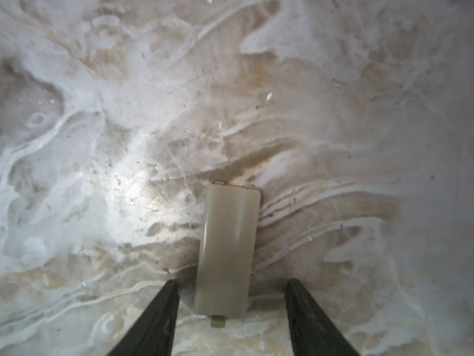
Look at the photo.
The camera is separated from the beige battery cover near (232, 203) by 0.086 m.
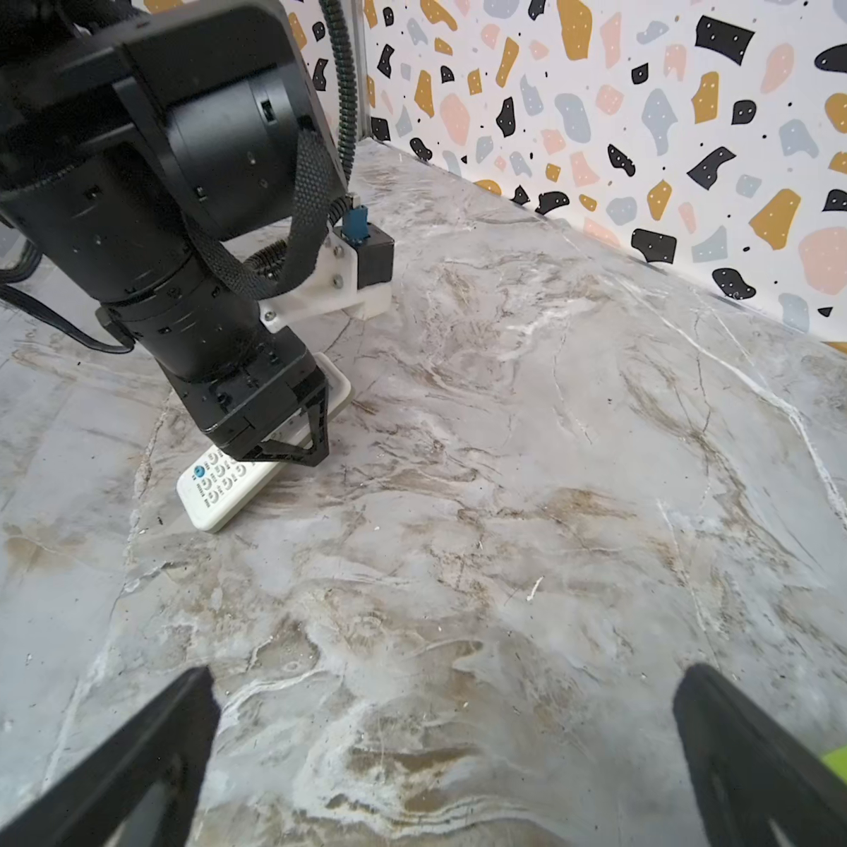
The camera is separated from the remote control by 0.312 m.
